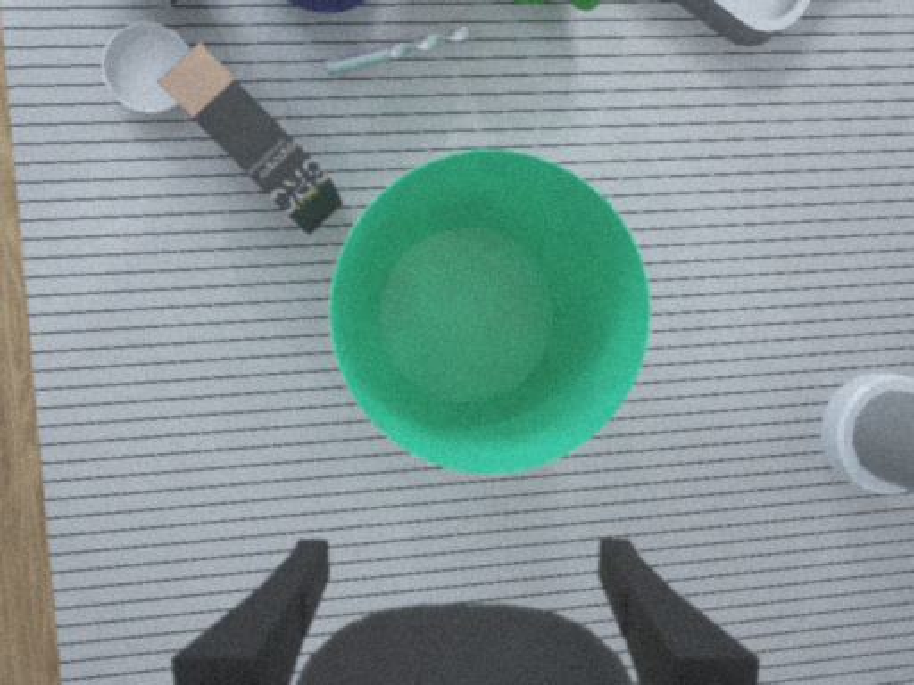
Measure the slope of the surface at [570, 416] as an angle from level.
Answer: 84°
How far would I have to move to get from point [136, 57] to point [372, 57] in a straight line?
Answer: 15.7 cm
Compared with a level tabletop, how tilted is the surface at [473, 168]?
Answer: 86°
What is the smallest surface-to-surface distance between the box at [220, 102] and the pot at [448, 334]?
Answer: 3.7 cm
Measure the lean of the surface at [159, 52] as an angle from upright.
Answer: 90°
